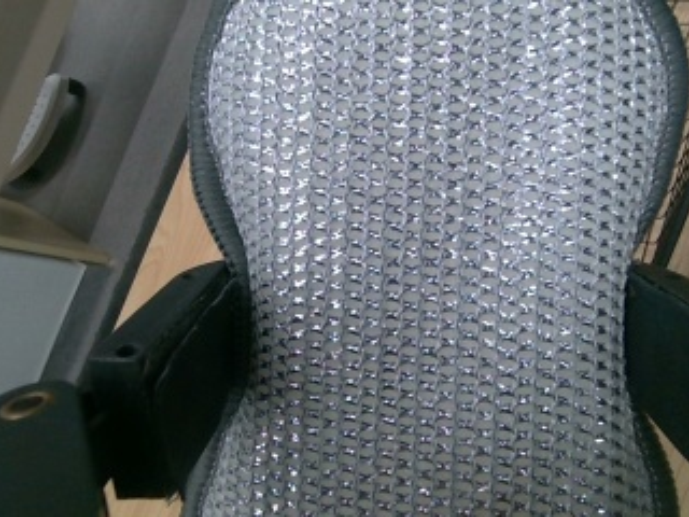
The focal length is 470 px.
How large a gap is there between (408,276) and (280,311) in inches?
0.92

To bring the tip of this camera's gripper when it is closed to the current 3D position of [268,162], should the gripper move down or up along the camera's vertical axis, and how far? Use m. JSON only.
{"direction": "up", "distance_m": 0.024}

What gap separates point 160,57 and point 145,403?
5.224 ft

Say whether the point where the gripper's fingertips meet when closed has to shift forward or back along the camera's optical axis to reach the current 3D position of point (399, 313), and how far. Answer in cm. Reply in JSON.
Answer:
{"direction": "back", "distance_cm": 3.1}

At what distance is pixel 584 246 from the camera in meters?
0.079

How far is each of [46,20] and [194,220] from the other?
3.334ft

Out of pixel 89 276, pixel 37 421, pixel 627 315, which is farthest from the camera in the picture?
pixel 89 276

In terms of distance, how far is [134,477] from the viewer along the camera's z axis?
6.7cm

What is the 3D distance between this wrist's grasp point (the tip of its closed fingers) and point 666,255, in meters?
0.102

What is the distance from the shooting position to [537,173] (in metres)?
0.079

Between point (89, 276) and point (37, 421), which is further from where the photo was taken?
point (89, 276)

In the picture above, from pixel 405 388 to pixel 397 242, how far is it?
0.084ft

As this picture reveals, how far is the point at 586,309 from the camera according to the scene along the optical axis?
0.079 m

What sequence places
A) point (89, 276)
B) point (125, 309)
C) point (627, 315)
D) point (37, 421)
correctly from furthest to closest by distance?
point (89, 276) > point (125, 309) > point (627, 315) > point (37, 421)

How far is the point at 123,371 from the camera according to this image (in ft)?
0.204

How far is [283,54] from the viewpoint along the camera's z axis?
0.083 metres

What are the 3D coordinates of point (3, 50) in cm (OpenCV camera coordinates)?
(-74.0, -45.2, 105.7)

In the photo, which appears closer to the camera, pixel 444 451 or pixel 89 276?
pixel 444 451

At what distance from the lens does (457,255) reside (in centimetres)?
8.1

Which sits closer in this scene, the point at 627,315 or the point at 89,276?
the point at 627,315

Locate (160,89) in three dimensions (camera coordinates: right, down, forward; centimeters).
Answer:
(-53.9, -49.7, 140.4)

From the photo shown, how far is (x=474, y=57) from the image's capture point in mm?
80

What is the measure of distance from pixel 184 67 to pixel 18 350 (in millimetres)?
884

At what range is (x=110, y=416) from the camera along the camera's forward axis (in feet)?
0.211

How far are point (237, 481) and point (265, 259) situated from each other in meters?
0.041

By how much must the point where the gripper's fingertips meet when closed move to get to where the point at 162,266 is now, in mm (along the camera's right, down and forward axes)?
(-169, -1, 290)

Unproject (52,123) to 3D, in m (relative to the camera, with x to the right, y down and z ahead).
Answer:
(-0.943, -0.436, 1.564)
